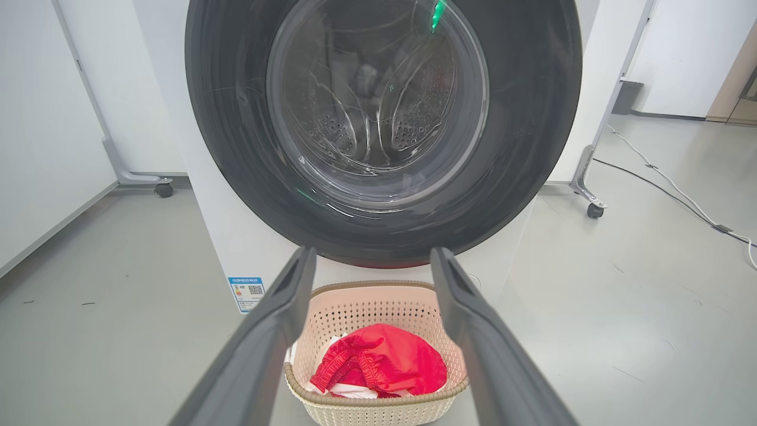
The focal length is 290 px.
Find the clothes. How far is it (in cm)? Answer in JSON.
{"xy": [385, 364], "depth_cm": 43.4}
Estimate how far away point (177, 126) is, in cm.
39.2
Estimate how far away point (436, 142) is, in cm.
44.9
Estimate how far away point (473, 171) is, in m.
0.413
